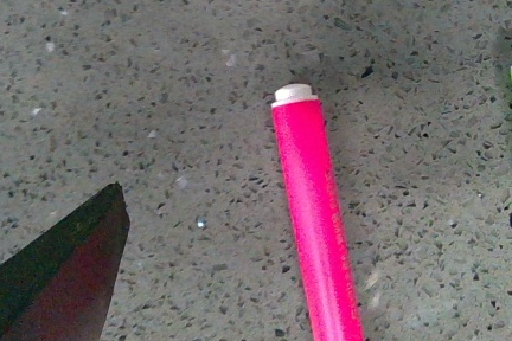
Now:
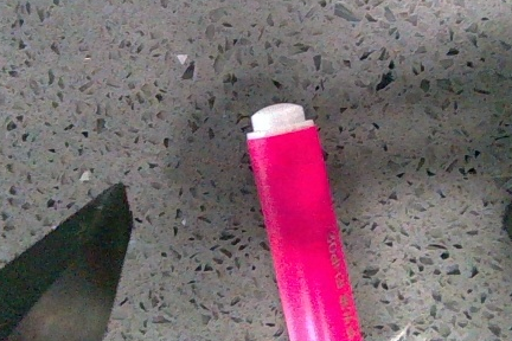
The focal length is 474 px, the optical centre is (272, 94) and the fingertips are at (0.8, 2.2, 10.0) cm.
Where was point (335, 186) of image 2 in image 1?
[331, 143]
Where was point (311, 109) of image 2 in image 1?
[315, 89]
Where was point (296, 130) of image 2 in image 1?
[307, 101]
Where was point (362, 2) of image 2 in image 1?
[353, 17]
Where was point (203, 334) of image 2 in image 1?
[234, 248]
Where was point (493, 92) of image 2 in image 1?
[441, 82]
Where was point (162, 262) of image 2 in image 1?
[206, 196]
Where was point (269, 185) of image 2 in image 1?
[286, 139]
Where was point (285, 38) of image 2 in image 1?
[299, 40]
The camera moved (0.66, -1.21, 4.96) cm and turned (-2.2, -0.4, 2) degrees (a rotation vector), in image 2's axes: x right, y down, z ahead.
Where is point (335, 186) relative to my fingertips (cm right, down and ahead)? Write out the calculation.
Match in image 1: (331, 143)
Lens distortion: small
With the camera's turn undone = (331, 143) rotated by (2.2, 0.4, -2) degrees = (336, 123)
Parallax in y = 123 − 186 = -63 px
Pixels from centre = 123 − 94 = 29 px
Depth = (focal length × move down − pixels from centre × move ahead) / parallax = (474 × (-1.21) − 29 × 4.96) / (-63) = (-573.54 − 143.84) / (-63) = -717.38 / (-63) = 11.4 cm
Right of the camera = (x − centre x) × depth / focal length = (335 − 272) × 11.4 / 474 = 1.5 cm
Down from the camera = (y − centre y) × depth / focal length = (186 − 94) × 11.4 / 474 = 2.2 cm
Offset = (right, down, depth) − fingertips = (1.5, 2.2, 11.4) − (0.8, 2.2, 10.0) = (0.7, 0.0, 1.4) cm
Between the fingers? maybe
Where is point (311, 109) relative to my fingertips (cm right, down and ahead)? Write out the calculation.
Match in image 1: (315, 89)
Lens distortion: small
With the camera's turn undone = (315, 89) rotated by (2.2, 0.4, -2) degrees = (318, 69)
Parallax in y = 69 − 109 = -40 px
Pixels from centre = 69 − 94 = -25 px
Depth = (focal length × move down − pixels from centre × move ahead) / parallax = (474 × (-1.21) − (-25) × 4.96) / (-40) = (-573.54 − (-124)) / (-40) = -449.54 / (-40) = 11.2 cm
Right of the camera = (x − centre x) × depth / focal length = (311 − 272) × 11.2 / 474 = 0.9 cm
Down from the camera = (y − centre y) × depth / focal length = (109 − 94) × 11.2 / 474 = 0.4 cm
Offset = (right, down, depth) − fingertips = (0.9, 0.4, 11.2) − (0.8, 2.2, 10.0) = (0.1, -1.8, 1.2) cm
Between the fingers? no
